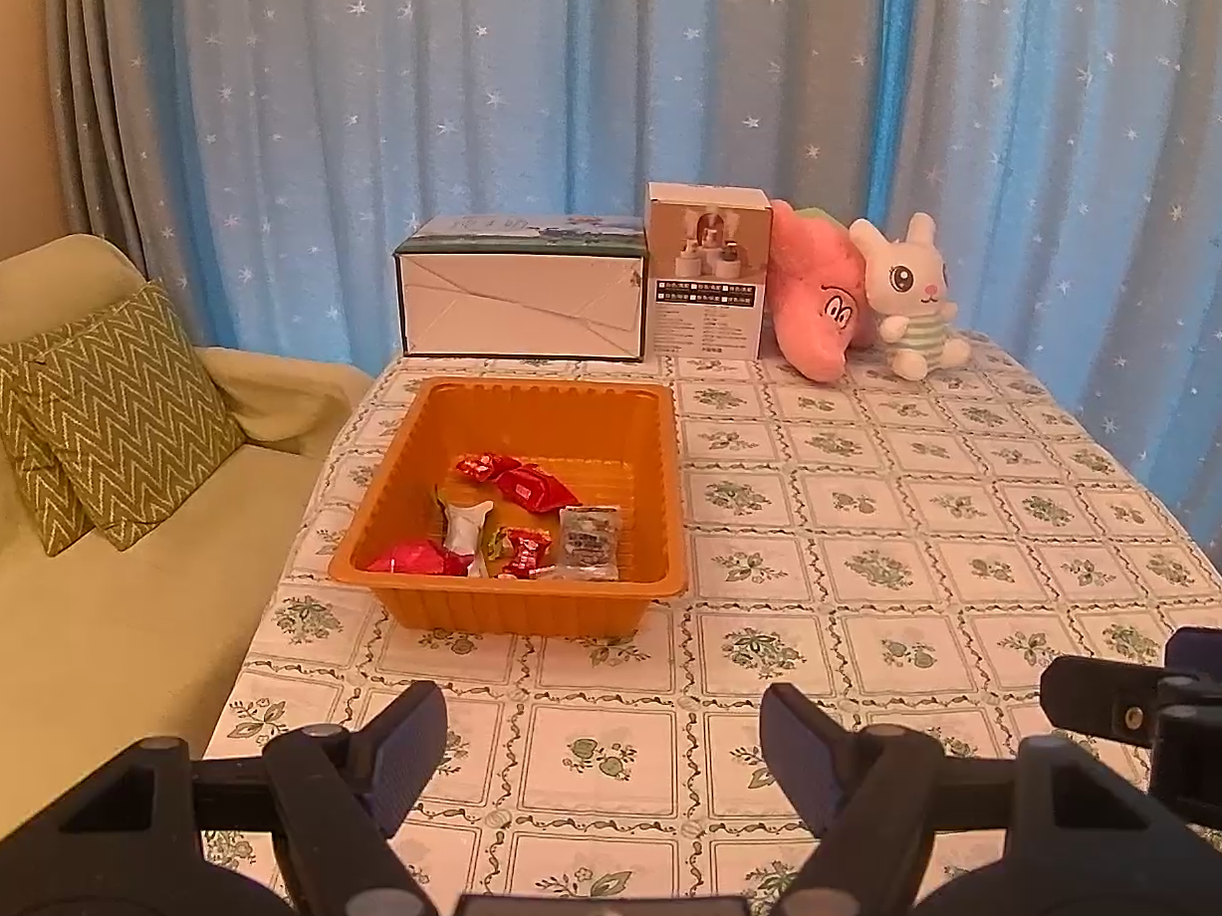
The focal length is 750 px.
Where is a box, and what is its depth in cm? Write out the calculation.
Position in the image: (522, 303)
Edge pixels: (397, 285), (645, 290)
Size in pixels = √((645 − 397)² + (290 − 285)²) = 248 px
Physical size ≈ 27.2 cm
Distance from the camera = focal length × physical size ÷ size in pixels = 750 × 27.2 ÷ 248 = 82.3 cm
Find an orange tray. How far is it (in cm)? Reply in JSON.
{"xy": [514, 618], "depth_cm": 46.0}
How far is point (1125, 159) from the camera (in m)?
0.79
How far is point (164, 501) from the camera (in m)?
1.12
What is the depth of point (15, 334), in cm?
95.1
